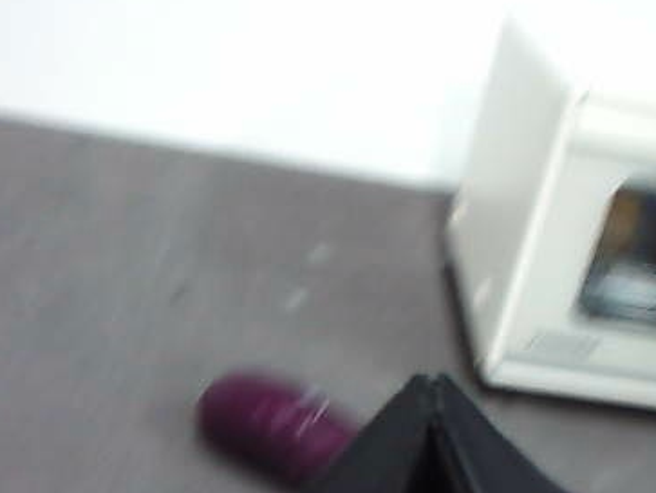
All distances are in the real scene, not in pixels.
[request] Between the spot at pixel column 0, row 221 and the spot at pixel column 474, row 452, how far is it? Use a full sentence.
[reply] The actual distance between the spot at pixel column 474, row 452 and the spot at pixel column 0, row 221 is close to 56.6 cm.
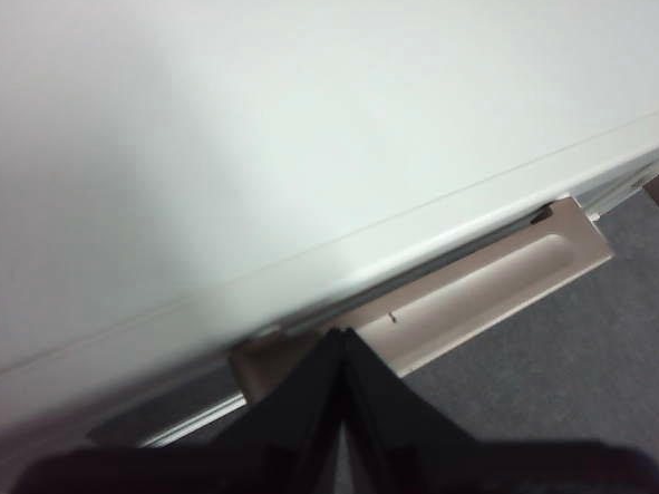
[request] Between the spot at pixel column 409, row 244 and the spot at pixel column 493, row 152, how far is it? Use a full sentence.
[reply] The actual distance between the spot at pixel column 493, row 152 and the spot at pixel column 409, row 244 is close to 4.6 cm.
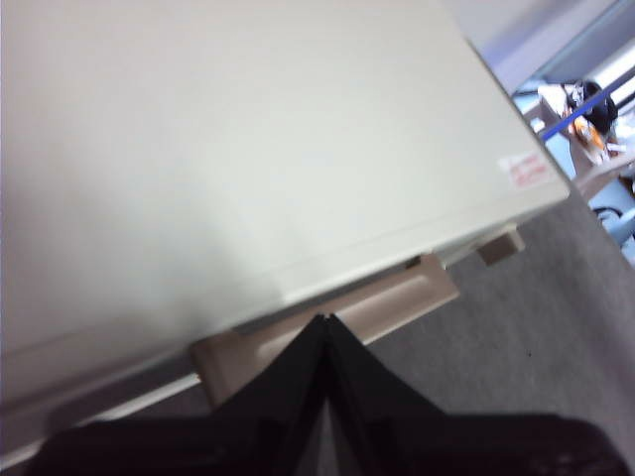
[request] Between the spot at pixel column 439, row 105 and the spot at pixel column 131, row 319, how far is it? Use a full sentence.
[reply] The actual distance between the spot at pixel column 131, row 319 and the spot at pixel column 439, row 105 is close to 22.0 cm.
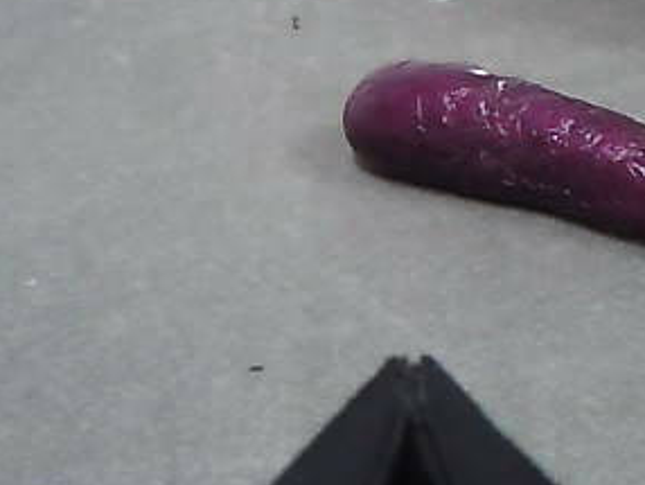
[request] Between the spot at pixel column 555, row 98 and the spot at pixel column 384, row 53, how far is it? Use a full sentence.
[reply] The actual distance between the spot at pixel column 384, row 53 and the spot at pixel column 555, row 98 is close to 14.3 cm.
